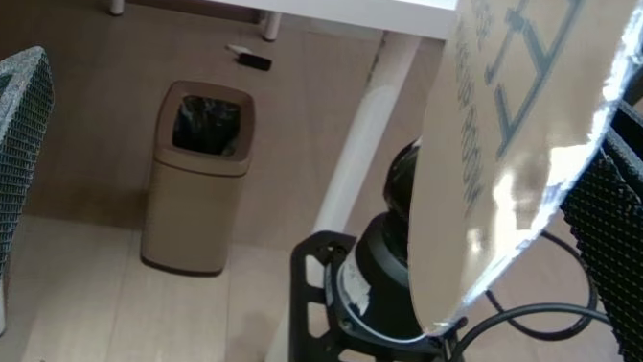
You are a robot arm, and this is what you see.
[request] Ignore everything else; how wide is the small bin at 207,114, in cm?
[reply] about 14.7 centimeters
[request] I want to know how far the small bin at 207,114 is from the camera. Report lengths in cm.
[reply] about 114.8 centimeters
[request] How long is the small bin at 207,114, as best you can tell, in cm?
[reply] about 34.8 centimeters
